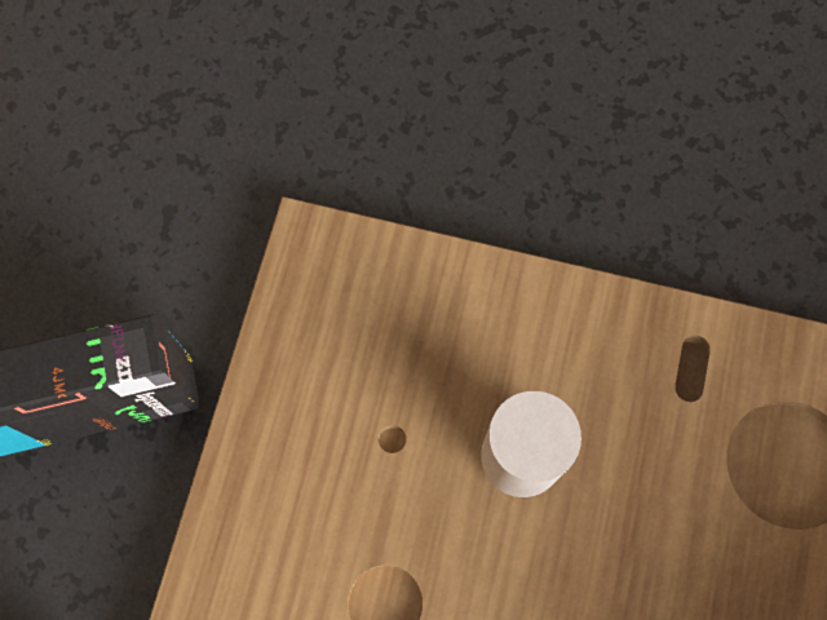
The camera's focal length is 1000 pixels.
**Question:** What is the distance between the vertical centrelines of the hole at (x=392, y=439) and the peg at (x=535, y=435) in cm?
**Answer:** 4.1

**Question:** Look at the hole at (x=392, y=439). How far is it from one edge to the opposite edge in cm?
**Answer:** 0.9

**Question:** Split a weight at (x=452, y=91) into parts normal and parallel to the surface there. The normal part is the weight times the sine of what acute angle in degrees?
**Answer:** 90

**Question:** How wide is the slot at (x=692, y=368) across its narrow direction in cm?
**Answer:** 0.9

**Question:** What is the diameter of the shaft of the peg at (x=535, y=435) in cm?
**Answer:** 2.5

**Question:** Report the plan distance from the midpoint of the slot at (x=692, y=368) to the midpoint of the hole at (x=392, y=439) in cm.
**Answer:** 9.8

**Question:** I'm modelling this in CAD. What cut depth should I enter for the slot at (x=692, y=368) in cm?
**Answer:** 0.9

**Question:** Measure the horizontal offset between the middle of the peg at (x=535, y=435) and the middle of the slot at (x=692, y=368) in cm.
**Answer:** 6.2

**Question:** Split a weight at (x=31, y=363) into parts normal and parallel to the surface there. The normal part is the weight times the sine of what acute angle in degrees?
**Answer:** 90

